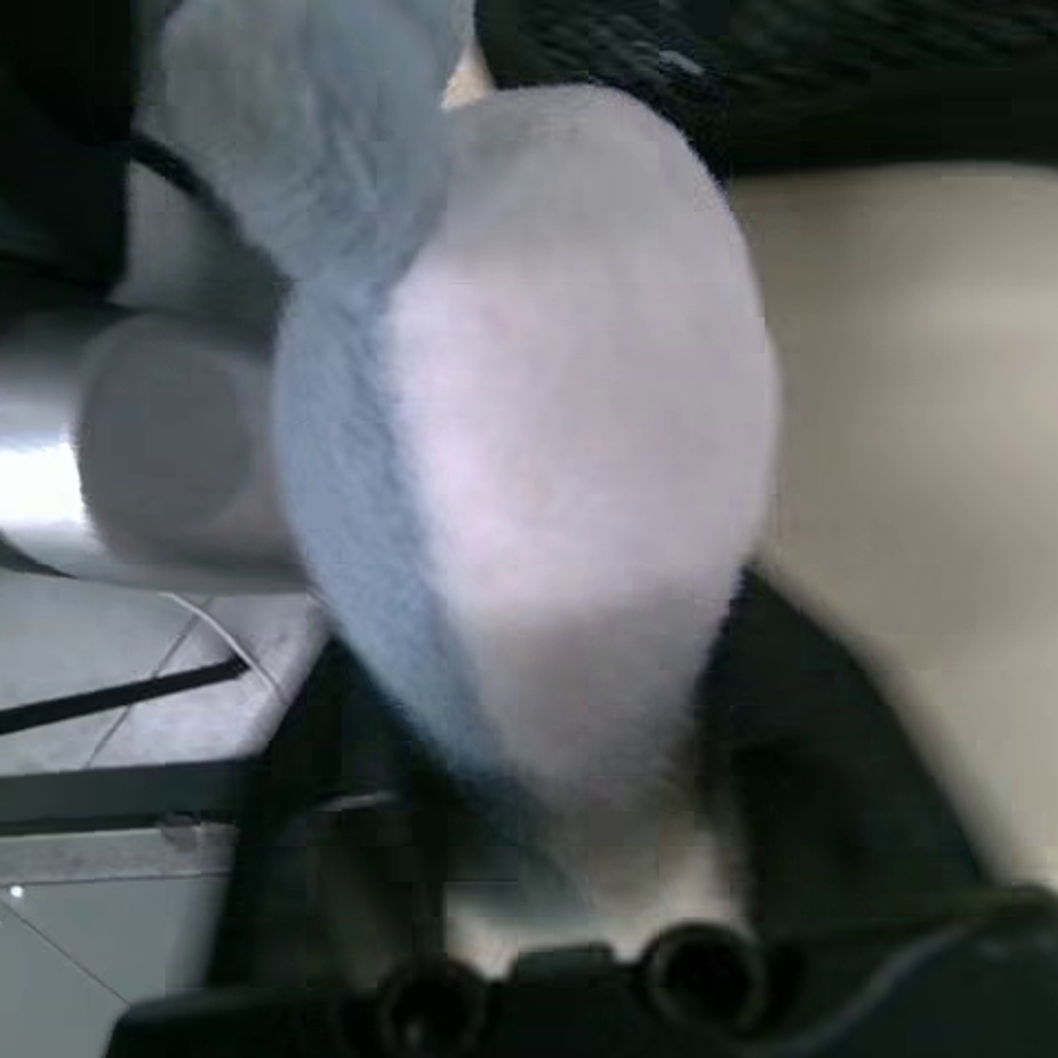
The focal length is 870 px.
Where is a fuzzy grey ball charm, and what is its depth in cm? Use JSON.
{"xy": [514, 441], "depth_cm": 5.6}
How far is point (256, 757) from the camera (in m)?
0.07
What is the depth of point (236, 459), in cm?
28.3
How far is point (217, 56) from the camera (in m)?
0.05
